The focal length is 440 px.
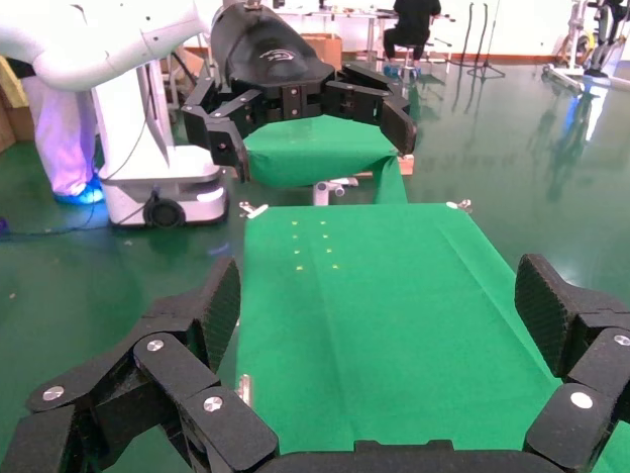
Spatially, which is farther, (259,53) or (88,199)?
(88,199)

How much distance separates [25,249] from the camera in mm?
1848

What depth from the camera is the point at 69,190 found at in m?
2.113

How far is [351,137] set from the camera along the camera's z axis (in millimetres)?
1533

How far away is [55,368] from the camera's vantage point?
1321 millimetres

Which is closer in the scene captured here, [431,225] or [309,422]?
[309,422]

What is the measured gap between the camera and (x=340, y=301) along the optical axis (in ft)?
2.721

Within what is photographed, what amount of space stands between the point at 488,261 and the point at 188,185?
139.2cm

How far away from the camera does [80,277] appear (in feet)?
5.537

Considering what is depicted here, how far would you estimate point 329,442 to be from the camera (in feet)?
1.939

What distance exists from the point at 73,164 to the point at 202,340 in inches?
88.92

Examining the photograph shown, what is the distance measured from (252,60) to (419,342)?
56.5 centimetres

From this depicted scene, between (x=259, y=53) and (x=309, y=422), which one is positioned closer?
(x=259, y=53)

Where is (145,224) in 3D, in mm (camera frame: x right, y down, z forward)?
(-731, -50, 1984)

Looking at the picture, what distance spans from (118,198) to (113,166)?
0.446 feet

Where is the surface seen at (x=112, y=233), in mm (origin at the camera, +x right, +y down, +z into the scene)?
(-849, -10, 1932)

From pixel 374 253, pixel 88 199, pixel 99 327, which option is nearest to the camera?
pixel 374 253

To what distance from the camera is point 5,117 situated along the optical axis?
2639mm

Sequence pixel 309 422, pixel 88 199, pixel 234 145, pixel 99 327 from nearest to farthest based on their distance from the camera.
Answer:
pixel 234 145 → pixel 309 422 → pixel 99 327 → pixel 88 199

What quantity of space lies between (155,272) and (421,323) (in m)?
1.212

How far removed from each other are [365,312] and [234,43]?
566 mm

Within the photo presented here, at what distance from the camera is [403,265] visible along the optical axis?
92.5cm

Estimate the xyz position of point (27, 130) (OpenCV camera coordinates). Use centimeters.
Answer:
(-167.1, -61.6, 271.1)
